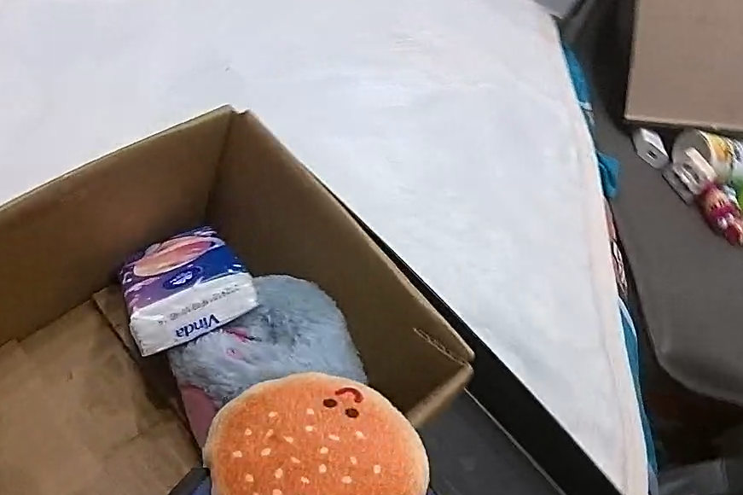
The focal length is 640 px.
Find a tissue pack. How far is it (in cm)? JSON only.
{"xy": [188, 305], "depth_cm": 24.7}
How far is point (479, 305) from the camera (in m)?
0.386
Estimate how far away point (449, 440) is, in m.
0.333
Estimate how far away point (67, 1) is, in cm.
43.0
